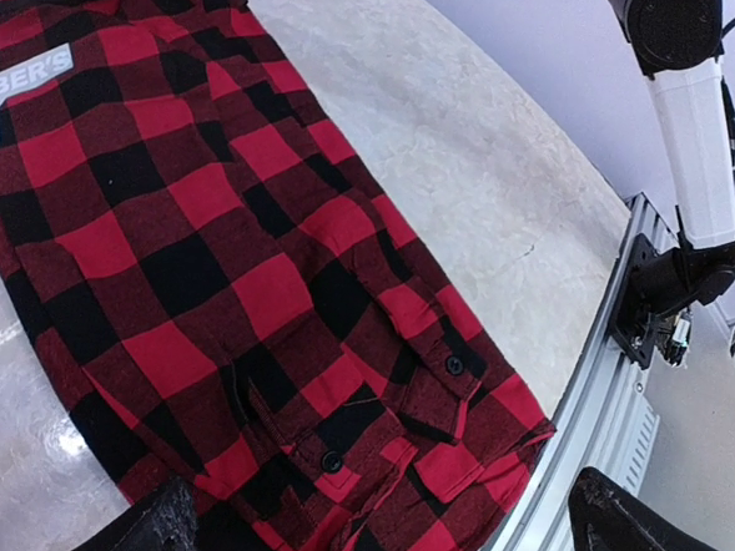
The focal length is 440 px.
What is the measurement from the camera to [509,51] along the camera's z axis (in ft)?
1.82

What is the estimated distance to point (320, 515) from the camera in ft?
0.67

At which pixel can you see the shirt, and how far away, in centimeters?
(225, 258), 23.3 centimeters

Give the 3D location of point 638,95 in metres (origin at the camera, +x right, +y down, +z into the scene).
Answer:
(0.374, -0.253, 0.497)

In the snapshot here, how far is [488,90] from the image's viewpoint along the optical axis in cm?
48.3

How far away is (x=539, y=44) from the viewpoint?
53.0cm

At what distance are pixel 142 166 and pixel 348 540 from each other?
0.24m

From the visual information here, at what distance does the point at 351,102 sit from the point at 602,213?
33.3cm

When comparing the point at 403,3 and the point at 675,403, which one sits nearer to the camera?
the point at 675,403

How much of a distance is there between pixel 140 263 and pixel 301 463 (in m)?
0.13

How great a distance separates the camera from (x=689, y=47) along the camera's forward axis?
21.7 cm

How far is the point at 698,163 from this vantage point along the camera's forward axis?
282 mm

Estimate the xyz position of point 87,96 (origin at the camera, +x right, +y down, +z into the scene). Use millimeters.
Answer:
(-178, -114, 226)

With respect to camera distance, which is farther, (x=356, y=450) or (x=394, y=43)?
(x=394, y=43)

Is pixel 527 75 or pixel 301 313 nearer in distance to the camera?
pixel 301 313

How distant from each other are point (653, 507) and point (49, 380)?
489 mm

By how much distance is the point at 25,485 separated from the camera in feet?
0.50

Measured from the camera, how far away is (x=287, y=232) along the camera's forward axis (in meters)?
0.27
